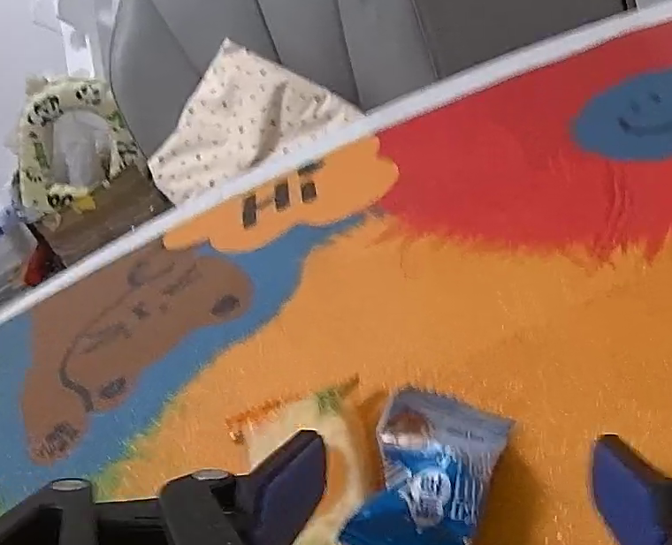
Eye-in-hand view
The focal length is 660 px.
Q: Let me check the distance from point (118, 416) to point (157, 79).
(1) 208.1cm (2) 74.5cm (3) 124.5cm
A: 2
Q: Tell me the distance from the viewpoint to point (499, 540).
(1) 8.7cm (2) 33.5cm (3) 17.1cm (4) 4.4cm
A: 3
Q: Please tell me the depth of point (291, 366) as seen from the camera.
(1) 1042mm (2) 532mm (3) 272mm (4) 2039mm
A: 3
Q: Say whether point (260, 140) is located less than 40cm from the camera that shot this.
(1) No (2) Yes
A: 1
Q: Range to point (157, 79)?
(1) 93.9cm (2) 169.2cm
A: 1
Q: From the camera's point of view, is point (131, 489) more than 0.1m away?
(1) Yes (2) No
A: 1
